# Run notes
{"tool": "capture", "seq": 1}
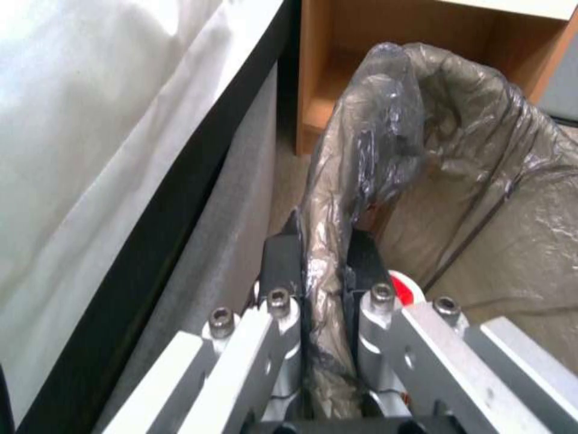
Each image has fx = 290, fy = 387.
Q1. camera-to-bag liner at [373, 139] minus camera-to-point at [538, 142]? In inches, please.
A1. -1.4 in

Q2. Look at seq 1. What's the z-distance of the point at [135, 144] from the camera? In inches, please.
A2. 5.5 in

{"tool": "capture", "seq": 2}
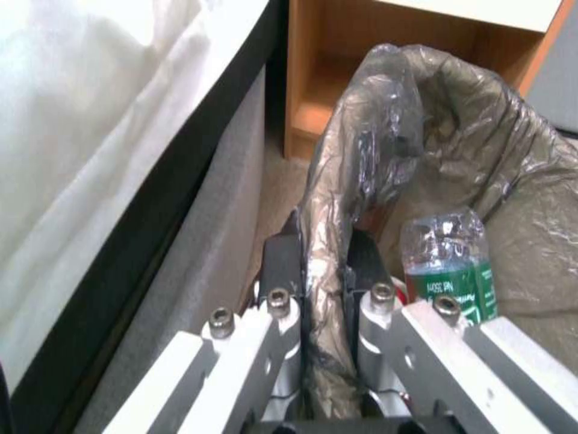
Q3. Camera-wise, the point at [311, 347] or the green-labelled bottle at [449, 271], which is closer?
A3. the point at [311, 347]

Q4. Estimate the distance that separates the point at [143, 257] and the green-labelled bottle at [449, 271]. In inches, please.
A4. 9.3 in

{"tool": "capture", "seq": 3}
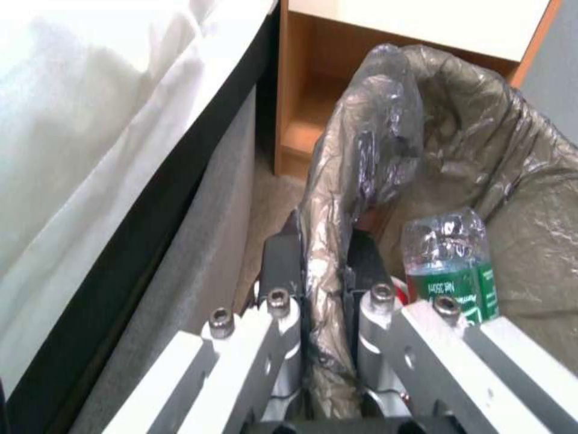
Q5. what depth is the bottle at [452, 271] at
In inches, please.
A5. 7.2 in

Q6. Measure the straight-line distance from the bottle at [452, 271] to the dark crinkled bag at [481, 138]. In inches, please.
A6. 2.5 in

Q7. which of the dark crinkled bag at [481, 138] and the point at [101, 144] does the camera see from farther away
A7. the dark crinkled bag at [481, 138]

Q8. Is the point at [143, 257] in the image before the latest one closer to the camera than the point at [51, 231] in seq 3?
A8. no

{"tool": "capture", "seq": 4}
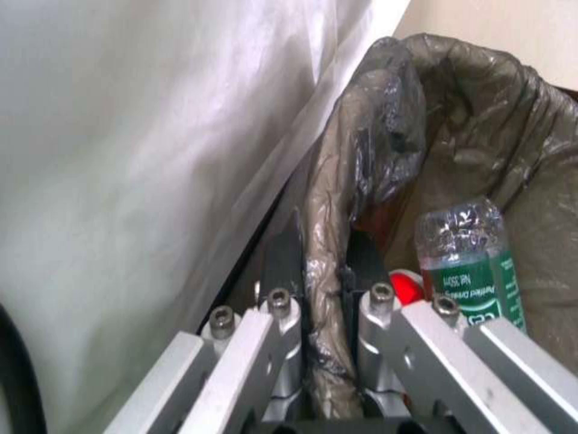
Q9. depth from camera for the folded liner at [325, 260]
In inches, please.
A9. 4.2 in

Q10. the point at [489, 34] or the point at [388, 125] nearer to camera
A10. the point at [388, 125]

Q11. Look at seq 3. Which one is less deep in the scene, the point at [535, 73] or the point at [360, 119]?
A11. the point at [360, 119]

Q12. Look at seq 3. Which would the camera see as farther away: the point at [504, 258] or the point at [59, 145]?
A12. the point at [504, 258]

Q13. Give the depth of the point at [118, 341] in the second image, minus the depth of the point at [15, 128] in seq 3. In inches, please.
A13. 6.1 in

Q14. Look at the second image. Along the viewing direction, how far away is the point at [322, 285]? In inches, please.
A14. 4.1 in

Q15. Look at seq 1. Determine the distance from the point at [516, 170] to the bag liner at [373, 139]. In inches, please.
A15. 4.3 in

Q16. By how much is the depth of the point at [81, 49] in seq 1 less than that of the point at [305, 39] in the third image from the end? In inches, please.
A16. 19.6 in

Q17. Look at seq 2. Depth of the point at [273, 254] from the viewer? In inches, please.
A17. 4.7 in

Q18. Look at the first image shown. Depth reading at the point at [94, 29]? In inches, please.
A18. 3.9 in

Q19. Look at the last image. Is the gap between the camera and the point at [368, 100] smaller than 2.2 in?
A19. no

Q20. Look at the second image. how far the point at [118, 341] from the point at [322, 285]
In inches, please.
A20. 8.6 in

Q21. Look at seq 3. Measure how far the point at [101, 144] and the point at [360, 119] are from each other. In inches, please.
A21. 4.5 in

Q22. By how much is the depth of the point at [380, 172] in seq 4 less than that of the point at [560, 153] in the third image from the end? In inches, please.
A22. 1.2 in

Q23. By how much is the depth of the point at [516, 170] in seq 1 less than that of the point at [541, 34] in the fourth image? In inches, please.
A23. 8.8 in

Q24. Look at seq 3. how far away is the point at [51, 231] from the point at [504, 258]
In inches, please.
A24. 10.4 in

